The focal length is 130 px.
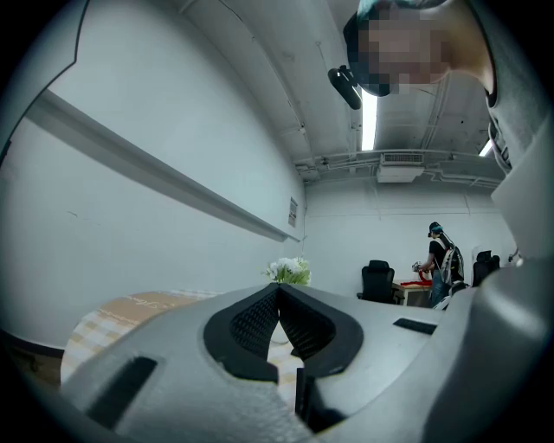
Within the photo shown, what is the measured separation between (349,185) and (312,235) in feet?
5.06

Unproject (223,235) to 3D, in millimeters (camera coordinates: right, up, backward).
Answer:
(-560, -165, -1299)

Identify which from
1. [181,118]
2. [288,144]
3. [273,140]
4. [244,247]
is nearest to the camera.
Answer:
[181,118]

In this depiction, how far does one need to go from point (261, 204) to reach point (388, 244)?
2662 millimetres

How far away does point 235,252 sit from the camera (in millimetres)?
1431

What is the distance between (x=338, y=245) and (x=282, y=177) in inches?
73.25

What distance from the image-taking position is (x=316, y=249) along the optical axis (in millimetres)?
2858

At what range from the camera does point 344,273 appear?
8.009ft

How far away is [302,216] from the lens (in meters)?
3.11

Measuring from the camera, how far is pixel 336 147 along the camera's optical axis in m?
2.38

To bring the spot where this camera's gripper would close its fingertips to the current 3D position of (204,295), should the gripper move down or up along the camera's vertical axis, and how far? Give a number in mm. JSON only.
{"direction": "down", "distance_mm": 387}

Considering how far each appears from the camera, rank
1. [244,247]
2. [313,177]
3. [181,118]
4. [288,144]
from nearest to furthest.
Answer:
[181,118] < [244,247] < [288,144] < [313,177]

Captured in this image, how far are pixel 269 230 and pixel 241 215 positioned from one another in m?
0.67

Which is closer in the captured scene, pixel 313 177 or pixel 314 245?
pixel 314 245

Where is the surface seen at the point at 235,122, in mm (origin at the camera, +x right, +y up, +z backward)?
(-459, 1080, -1210)

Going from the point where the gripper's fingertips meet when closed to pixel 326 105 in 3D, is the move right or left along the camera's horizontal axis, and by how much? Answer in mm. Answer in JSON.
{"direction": "right", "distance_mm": 776}

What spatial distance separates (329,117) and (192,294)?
2.83 m

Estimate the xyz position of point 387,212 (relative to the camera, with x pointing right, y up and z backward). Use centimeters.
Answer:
(241.7, 16.6, -237.6)

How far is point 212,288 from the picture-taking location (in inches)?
44.39

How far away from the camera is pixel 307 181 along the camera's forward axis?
3.34 metres

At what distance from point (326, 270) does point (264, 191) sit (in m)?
2.12

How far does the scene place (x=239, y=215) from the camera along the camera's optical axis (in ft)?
4.94

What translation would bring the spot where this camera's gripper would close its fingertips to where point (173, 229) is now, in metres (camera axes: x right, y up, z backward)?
(-0.812, -0.023, -0.745)

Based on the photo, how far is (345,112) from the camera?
1.61m

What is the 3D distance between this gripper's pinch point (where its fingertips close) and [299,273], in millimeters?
325

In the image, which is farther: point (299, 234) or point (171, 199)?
point (299, 234)

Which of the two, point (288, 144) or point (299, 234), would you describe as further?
point (299, 234)
